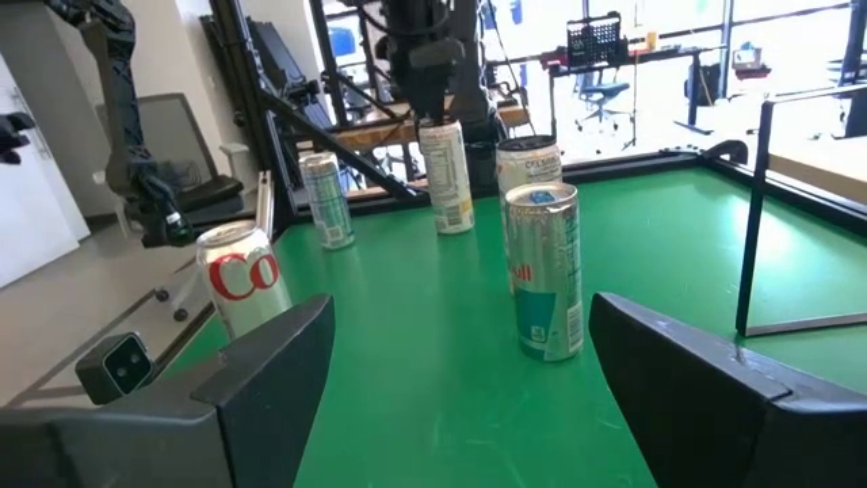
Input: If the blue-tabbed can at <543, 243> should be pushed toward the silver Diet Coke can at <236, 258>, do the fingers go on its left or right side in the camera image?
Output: right
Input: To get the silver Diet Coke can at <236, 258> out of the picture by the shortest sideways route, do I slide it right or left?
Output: left
